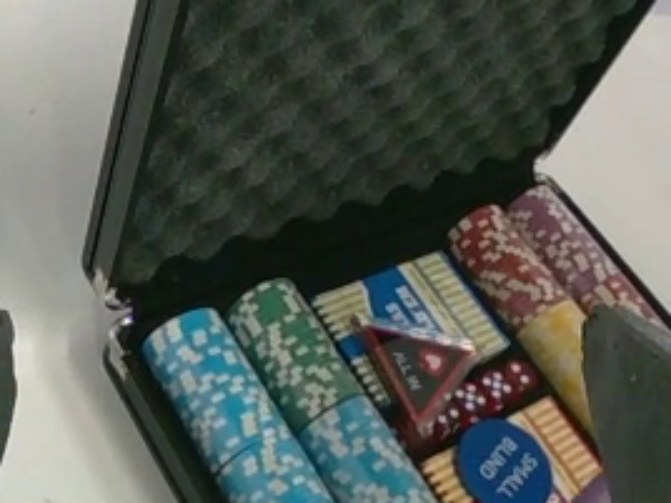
camera distance: the surface at column 314, row 16 less than the surface at column 662, row 123? Yes or no? Yes
How far away does the surface at column 113, row 279 sit from the point where this was shot, in m? Round it. Reply in plain English. From where the picture was taken, the surface at column 113, row 279 is about 0.42 m away.
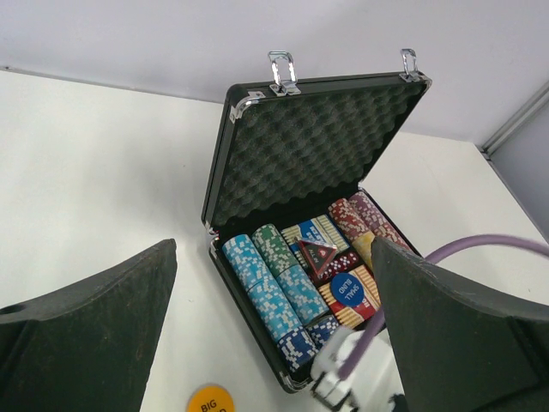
camera distance: the surface at column 277, row 297 less than the surface at column 407, row 228? Yes or no? Yes
How far away does the surface at column 117, row 212 sit from the point where this was shot, in m? Round it. Reply in plain English. From where the picture was taken, the surface at column 117, row 212 is about 0.45 m away.
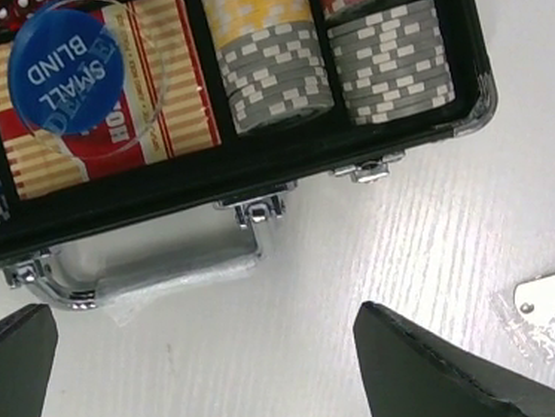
How far away does the surface at column 314, row 198 sit from the point where this was shot, in m? Round it. Reply in plain English. From where the picture was taken, the surface at column 314, row 198 is about 0.27 m away.
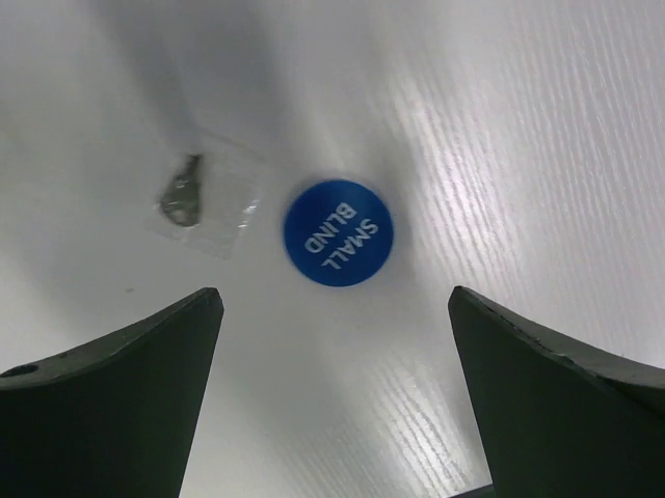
How far away does the surface at column 255, row 218 sit from the point where this was shot, in m? Round it. Reply in plain English. From where the picture was taken, the surface at column 255, row 218 is about 0.18 m away.
